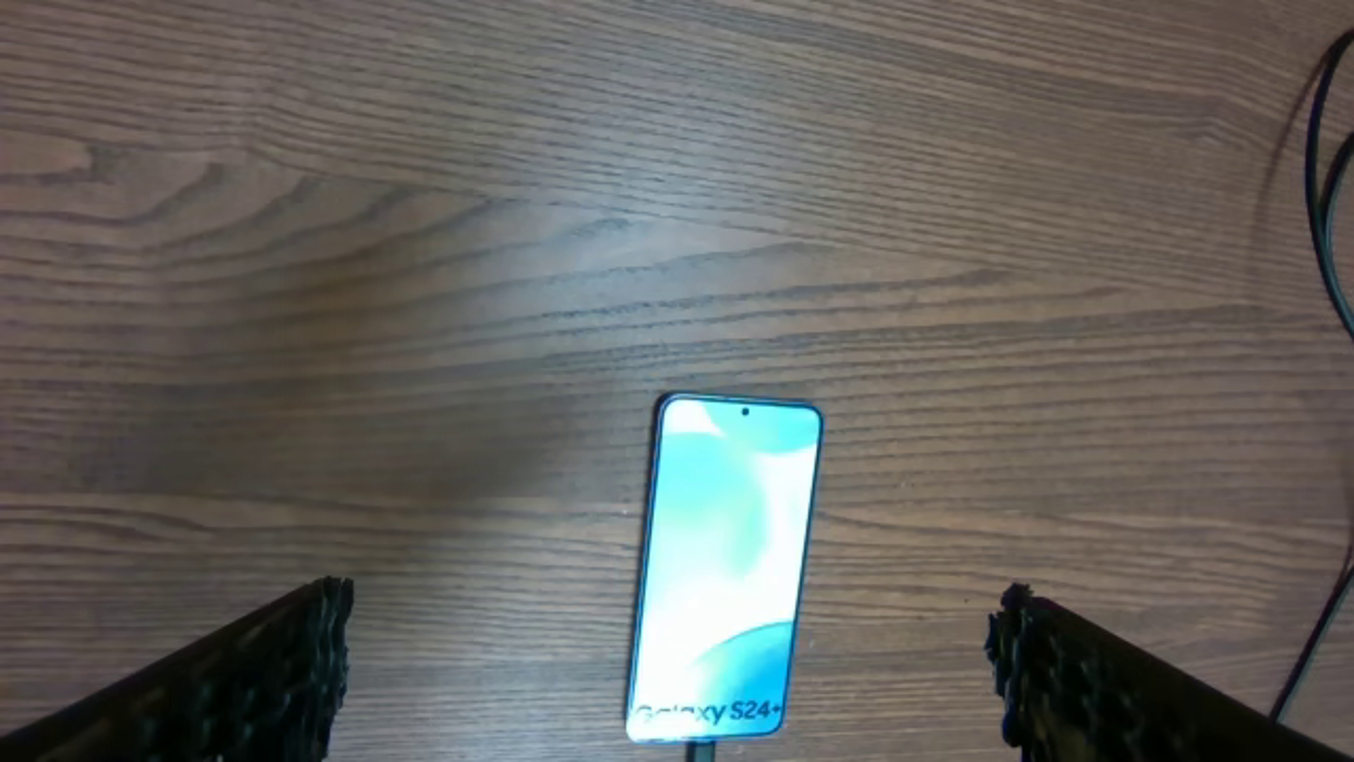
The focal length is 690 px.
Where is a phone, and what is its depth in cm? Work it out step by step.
Position in the image: (735, 445)
Edge pixels: (643, 564), (801, 580)
Size in pixels = √((801 − 643)² + (580 − 564)²) = 159 px
Physical size ≈ 7.4 cm
Distance from the camera = focal length × physical size ÷ size in pixels = 690 × 7.4 ÷ 159 = 32.1 cm
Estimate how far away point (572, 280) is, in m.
0.279
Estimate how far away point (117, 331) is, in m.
0.241
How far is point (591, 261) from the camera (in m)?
0.280
